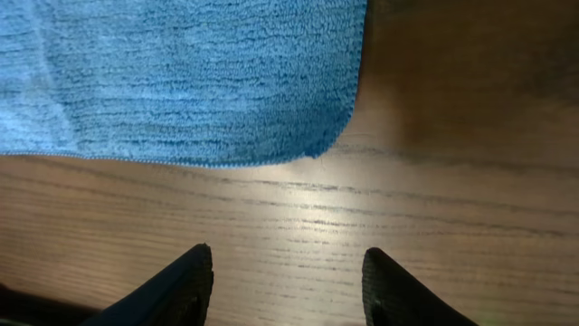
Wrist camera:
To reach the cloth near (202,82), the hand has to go left.
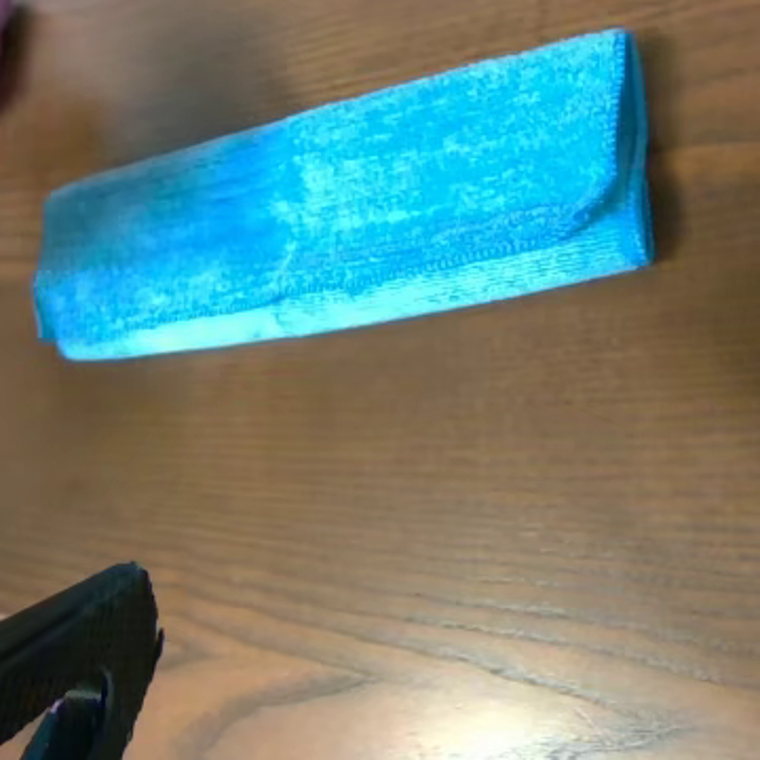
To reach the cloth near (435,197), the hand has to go left.
